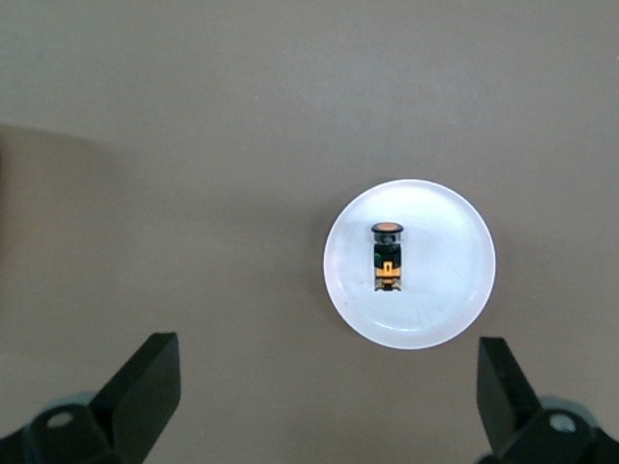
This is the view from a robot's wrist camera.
quick check: gripper to the left of the plate at pixel x=449, y=295? True or false?
Answer:
true
Quick one: left or right to back the gripper off from the switch at pixel x=389, y=253?
Answer:
left
